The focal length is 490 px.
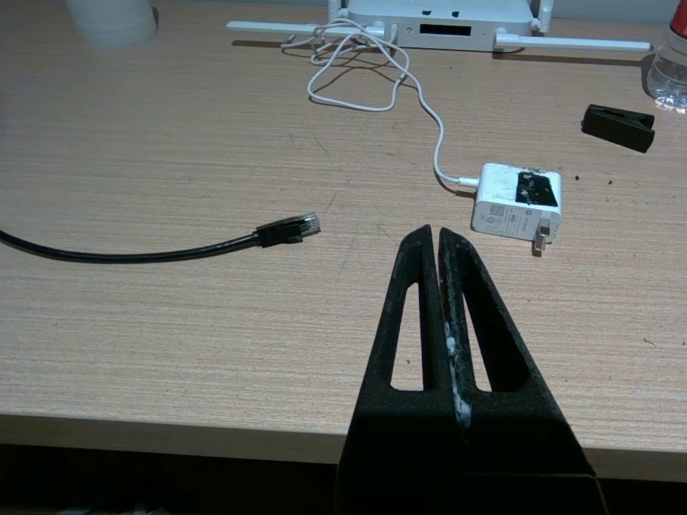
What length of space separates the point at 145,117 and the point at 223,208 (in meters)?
0.150

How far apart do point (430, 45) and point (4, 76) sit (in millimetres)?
430

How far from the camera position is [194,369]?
26.9cm

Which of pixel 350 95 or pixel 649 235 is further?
pixel 350 95

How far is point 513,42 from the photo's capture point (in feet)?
1.669

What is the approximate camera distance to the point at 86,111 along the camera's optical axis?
0.454 metres

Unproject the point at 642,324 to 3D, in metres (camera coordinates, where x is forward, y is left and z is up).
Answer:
(0.276, -0.180, -0.040)

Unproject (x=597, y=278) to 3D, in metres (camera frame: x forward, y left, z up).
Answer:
(0.305, -0.167, -0.014)

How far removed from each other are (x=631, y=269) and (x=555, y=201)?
0.069 metres

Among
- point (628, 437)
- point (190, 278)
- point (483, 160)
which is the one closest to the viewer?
point (628, 437)

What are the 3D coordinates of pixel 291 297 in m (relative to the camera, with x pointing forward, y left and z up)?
(0.299, 0.030, -0.024)

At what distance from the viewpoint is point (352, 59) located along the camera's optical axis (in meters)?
0.514

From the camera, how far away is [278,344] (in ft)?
0.909

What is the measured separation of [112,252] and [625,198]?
37.2cm

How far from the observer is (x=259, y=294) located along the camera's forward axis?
301 millimetres

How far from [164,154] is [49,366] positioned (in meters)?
0.186

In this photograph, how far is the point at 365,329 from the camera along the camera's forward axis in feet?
0.923

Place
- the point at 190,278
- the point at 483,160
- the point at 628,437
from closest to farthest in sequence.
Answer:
the point at 628,437, the point at 190,278, the point at 483,160

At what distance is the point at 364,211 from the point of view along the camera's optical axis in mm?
349

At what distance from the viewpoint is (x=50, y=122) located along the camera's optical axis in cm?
44.4

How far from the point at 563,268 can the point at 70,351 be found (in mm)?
299

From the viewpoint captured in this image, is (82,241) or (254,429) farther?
(82,241)

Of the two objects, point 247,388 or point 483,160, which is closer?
point 247,388
